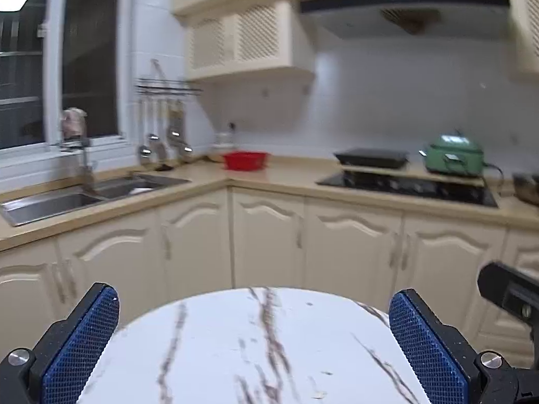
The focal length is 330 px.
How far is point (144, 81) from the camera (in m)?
1.830
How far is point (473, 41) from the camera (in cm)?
131.7
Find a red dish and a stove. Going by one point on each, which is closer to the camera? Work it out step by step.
Red dish: pixel (235, 160), depth ≈ 183.1 cm
Stove: pixel (423, 188), depth ≈ 126.4 cm
Comparison: 126.4 < 183.1
Closer to the camera: stove
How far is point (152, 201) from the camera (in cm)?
130.1
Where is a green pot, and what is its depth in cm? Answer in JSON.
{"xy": [452, 155], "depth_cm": 119.7}
